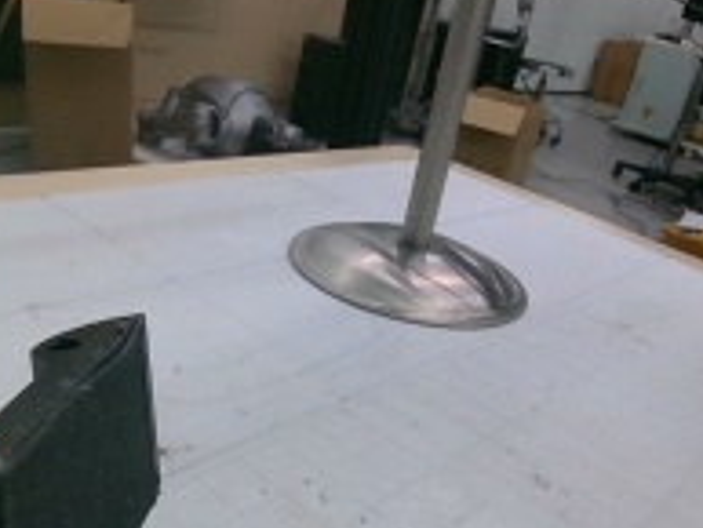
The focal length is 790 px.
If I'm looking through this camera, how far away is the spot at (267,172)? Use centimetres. 62.8cm
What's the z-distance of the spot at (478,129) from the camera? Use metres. 3.058m
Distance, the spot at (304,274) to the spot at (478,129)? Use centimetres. 270.9cm
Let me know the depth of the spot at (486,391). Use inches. 14.5in
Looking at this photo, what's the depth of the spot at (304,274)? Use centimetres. 44.9cm
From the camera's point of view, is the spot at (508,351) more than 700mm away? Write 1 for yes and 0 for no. 0
